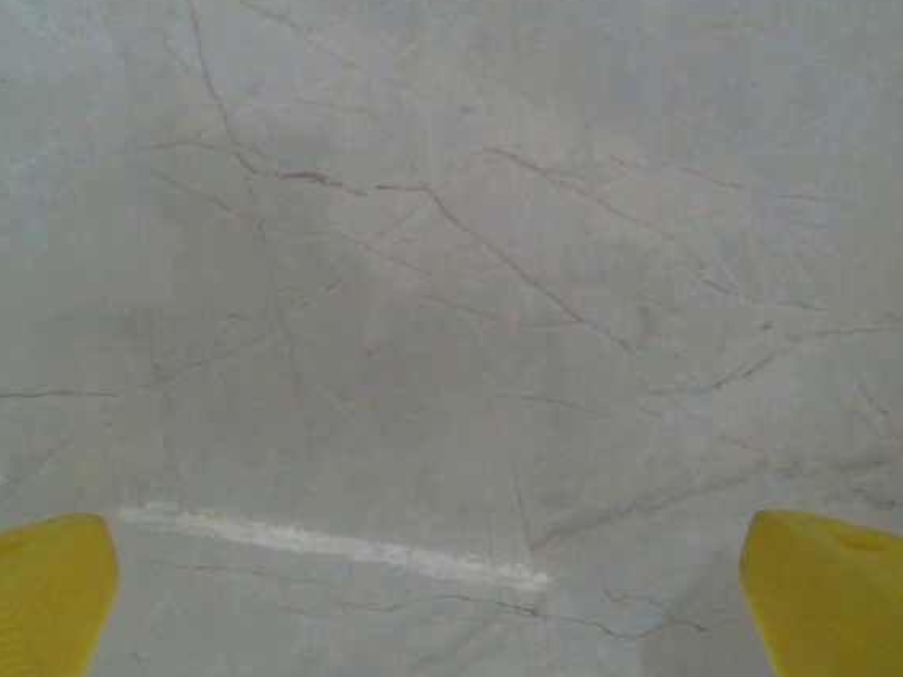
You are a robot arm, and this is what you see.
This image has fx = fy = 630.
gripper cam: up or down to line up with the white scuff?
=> Down.
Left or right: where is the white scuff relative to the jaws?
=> Left.
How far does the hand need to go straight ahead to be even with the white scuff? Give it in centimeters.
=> 3.0 centimetres.
